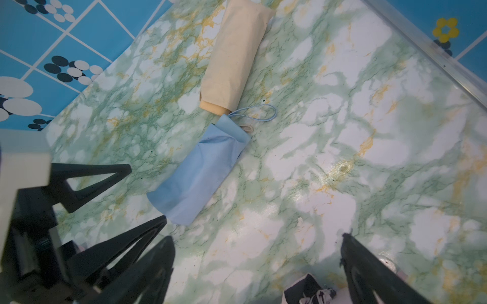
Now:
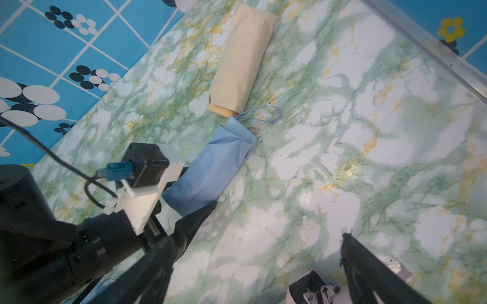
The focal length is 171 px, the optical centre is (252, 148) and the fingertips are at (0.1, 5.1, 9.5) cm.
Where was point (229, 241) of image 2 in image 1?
[221, 245]
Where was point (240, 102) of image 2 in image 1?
[233, 99]
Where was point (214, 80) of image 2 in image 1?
[205, 76]
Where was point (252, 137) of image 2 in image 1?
[246, 136]
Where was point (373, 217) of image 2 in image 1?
[369, 218]
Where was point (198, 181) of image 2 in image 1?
[188, 182]
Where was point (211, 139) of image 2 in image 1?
[202, 138]
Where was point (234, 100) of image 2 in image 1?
[227, 97]
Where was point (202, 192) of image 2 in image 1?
[193, 193]
